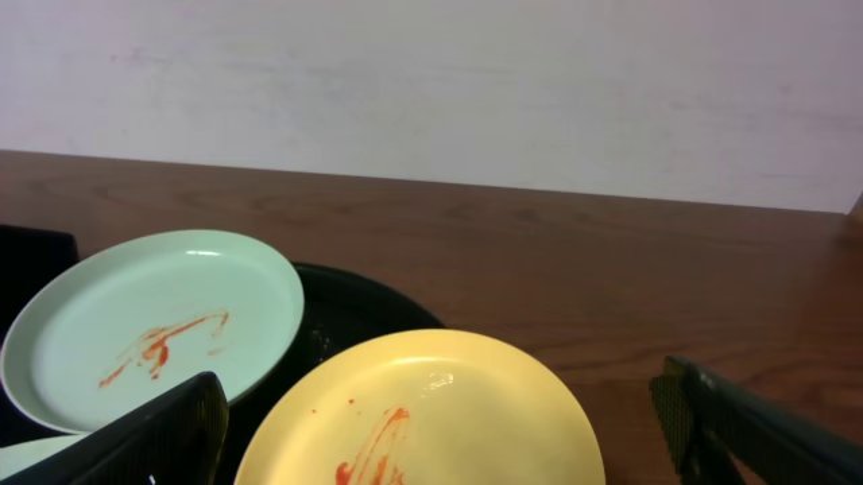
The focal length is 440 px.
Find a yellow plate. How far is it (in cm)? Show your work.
Pixel: (444, 404)
Endpoints: (274, 406), (581, 406)
Apparent span = 581 - 274 = 307 px
Real span ≈ 17.9 cm
Distance from the camera = focal length · real span / apparent span = 440 · 17.9 / 307 = 25.7 cm
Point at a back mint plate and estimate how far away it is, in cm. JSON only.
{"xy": [155, 324], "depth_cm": 31.6}
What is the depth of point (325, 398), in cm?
27.0
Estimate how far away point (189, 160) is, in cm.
61.4
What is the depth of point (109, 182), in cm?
55.3
